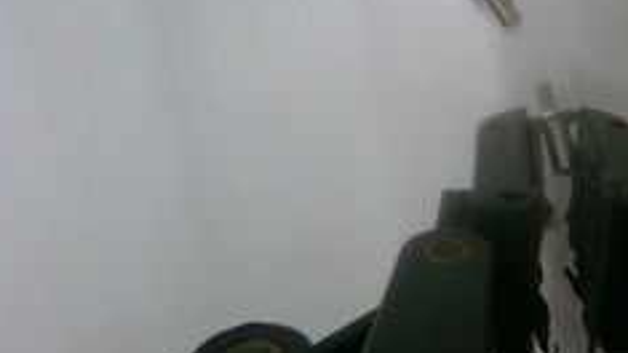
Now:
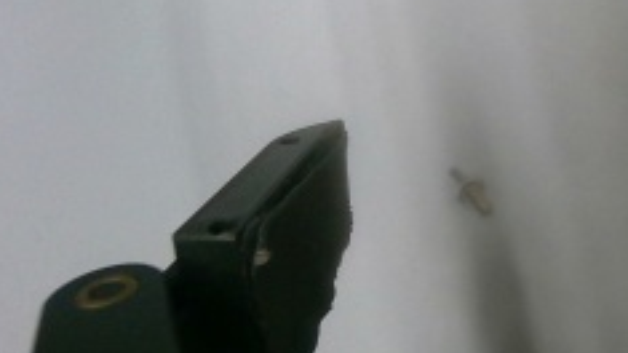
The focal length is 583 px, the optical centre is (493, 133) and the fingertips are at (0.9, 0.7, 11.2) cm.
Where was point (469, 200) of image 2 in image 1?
[490, 4]
